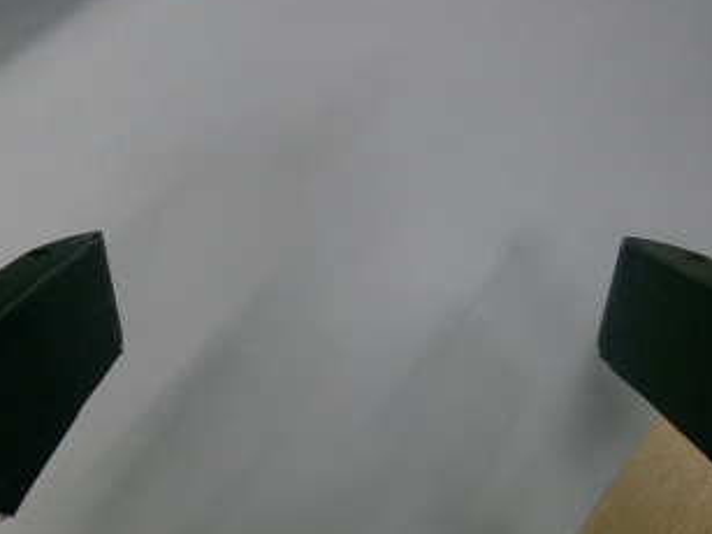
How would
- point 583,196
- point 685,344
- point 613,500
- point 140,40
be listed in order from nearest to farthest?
point 685,344
point 613,500
point 583,196
point 140,40

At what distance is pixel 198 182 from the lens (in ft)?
0.457

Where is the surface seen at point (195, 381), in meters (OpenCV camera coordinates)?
(-0.038, 0.027, 0.118)

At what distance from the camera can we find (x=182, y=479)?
0.359 ft

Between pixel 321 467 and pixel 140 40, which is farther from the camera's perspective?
pixel 140 40

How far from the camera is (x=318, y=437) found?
0.369 feet

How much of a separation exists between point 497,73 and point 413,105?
0.027 m

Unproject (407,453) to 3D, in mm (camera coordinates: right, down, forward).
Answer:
(11, 41, 111)

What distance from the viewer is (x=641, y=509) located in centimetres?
10.6

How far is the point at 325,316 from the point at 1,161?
111 millimetres

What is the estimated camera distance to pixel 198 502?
0.107 metres

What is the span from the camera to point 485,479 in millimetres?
109

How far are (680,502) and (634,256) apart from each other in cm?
5.7

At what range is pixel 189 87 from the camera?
0.153 meters

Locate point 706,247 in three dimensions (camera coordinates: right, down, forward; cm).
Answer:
(8.6, -0.5, 12.9)

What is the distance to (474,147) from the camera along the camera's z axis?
0.142 m

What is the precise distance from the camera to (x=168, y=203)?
13.7 centimetres

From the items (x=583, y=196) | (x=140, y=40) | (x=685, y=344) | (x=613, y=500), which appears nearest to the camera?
(x=685, y=344)

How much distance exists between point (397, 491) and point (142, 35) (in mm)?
157

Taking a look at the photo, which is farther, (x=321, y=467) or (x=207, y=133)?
(x=207, y=133)

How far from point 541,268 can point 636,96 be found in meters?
0.063
